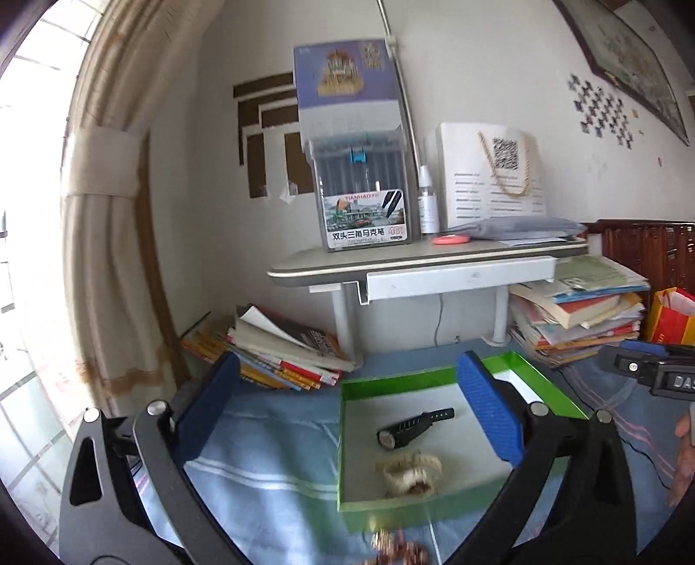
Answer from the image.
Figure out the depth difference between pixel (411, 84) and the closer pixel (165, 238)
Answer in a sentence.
Seen from the camera, pixel (411, 84) lies further off than pixel (165, 238) by about 8 cm.
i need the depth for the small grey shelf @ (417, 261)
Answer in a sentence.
Relative to the camera, the small grey shelf @ (417, 261) sits at a depth of 28 cm.
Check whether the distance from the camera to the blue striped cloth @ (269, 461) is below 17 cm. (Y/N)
N
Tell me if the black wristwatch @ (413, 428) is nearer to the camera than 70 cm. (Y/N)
Y
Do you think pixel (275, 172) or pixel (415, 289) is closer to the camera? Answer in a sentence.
Between pixel (275, 172) and pixel (415, 289), the one more in the foreground is pixel (415, 289).
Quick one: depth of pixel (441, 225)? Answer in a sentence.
From where the picture was taken, pixel (441, 225) is about 44 cm away.
